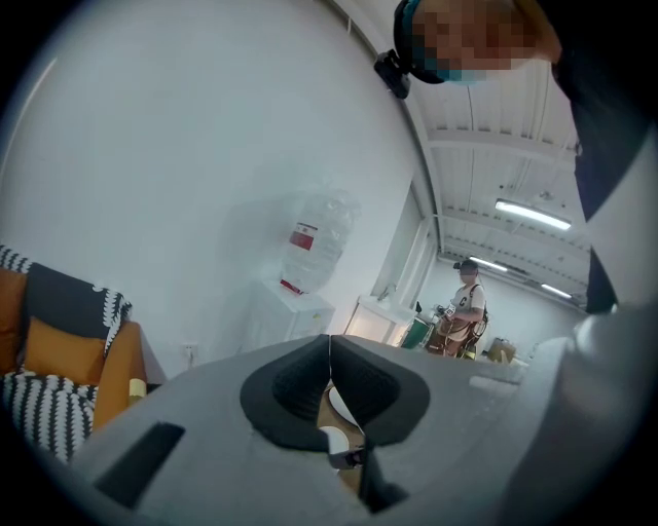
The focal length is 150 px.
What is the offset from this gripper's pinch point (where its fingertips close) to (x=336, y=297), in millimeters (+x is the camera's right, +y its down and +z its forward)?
(51, 251, 1135)

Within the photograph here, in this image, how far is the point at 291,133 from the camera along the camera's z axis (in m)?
0.610

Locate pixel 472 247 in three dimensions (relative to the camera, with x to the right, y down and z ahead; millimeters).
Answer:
(4391, -405, 3774)

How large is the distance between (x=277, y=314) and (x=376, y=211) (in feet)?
3.787

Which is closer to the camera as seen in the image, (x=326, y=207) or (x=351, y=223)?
(x=326, y=207)

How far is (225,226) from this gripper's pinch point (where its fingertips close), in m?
0.657

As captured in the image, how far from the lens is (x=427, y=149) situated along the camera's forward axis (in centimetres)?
149.2

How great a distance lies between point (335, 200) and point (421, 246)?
10.130 ft

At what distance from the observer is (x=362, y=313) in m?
1.480

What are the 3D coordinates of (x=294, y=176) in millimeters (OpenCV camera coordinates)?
(-172, -415, 701)

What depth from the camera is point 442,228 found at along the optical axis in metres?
3.540

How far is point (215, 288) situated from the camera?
0.595 metres

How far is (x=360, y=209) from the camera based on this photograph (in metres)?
0.762

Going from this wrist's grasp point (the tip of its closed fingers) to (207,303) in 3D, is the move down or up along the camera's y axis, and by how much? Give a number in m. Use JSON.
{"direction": "down", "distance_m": 0.142}

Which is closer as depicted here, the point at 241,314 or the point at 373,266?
the point at 241,314

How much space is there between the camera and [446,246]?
14.726 ft

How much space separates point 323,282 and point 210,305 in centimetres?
54.0

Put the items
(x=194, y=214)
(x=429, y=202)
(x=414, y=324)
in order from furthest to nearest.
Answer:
1. (x=429, y=202)
2. (x=414, y=324)
3. (x=194, y=214)

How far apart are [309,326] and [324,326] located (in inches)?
4.54

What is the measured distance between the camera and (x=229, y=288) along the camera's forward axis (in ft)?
2.106

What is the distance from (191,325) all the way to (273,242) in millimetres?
560

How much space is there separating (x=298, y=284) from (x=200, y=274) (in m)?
0.422

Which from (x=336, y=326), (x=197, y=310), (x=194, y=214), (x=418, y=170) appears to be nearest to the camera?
(x=194, y=214)

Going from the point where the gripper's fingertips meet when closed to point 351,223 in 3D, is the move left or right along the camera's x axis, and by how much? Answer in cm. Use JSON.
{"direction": "right", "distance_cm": 9.5}

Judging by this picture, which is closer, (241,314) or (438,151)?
(241,314)

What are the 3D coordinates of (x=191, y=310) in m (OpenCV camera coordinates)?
(-0.608, 0.224, 0.535)

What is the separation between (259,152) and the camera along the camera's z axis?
554 millimetres
